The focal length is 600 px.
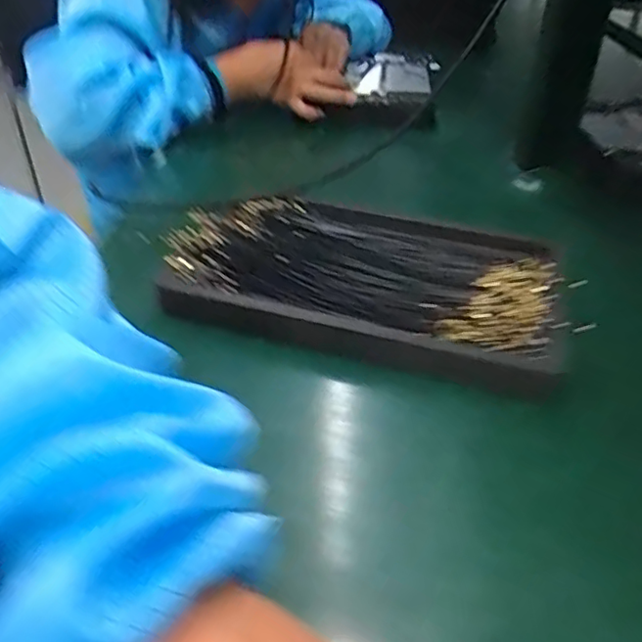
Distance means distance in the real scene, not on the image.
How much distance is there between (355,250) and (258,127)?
1.044ft

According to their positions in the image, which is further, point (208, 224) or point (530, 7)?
point (530, 7)

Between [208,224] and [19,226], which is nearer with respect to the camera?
[19,226]

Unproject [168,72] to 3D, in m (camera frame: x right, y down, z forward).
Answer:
(-0.156, -0.254, 0.613)

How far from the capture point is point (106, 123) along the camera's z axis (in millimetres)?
623

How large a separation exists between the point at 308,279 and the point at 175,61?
0.369m

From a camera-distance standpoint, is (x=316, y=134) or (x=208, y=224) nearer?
(x=208, y=224)

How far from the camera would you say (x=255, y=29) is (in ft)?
2.640

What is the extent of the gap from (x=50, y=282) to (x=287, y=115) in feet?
1.585

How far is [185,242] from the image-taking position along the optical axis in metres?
0.409

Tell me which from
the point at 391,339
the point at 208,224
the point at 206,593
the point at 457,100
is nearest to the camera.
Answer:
the point at 206,593

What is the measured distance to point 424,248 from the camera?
43.0cm

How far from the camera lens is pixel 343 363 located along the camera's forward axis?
0.358 meters

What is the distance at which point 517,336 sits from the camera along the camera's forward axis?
352mm

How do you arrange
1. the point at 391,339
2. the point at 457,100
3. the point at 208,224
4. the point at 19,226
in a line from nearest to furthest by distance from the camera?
the point at 19,226
the point at 391,339
the point at 208,224
the point at 457,100

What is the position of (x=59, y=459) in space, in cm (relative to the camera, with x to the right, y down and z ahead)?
(-8.4, 4.5, 19.3)

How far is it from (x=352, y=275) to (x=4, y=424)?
0.802 feet

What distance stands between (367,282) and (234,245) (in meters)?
0.097

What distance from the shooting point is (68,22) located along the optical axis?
0.649m

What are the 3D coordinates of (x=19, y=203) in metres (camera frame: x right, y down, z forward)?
(-0.141, -0.055, 0.279)

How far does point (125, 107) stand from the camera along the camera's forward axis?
61.5 centimetres

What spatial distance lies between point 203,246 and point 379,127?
0.327 metres

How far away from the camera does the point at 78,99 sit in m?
0.624
